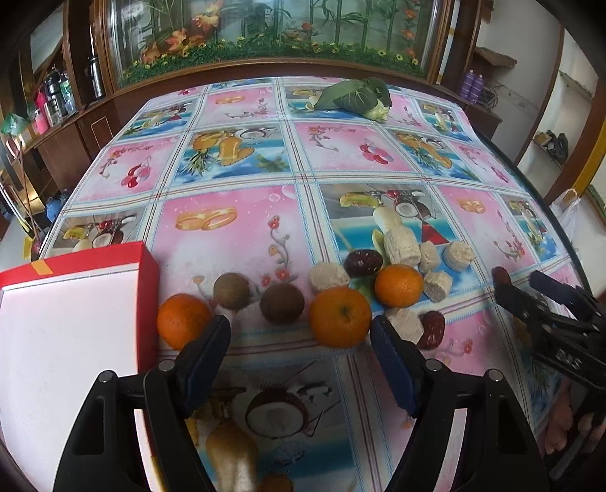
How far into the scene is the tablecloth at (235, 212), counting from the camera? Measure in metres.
0.183 metres
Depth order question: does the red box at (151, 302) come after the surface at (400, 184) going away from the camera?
no
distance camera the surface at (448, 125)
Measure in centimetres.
38.1 centimetres
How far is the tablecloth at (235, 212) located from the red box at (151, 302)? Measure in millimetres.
98 millimetres
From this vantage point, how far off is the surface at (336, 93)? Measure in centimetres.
31.1 centimetres
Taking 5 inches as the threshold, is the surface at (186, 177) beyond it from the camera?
yes
